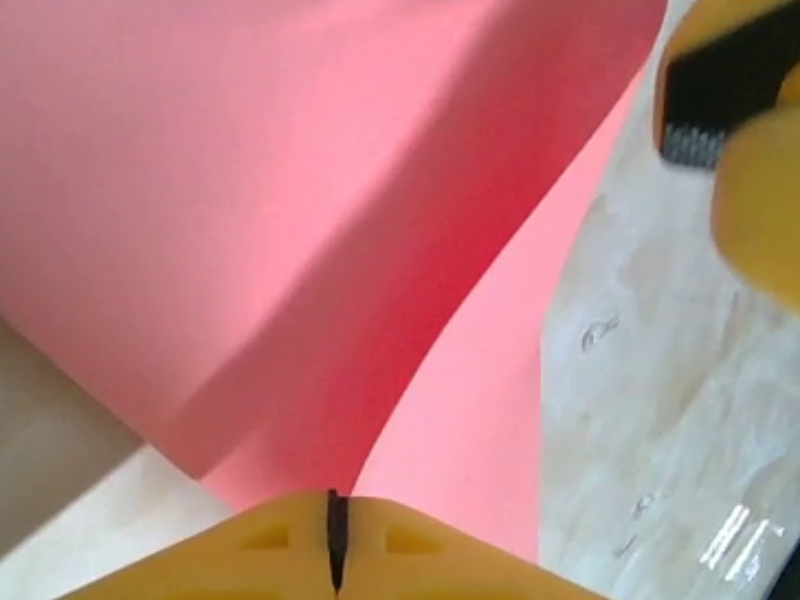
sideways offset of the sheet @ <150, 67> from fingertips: Left 2 centimeters
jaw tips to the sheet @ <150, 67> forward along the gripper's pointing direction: 2 centimeters
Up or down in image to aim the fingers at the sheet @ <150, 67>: Up
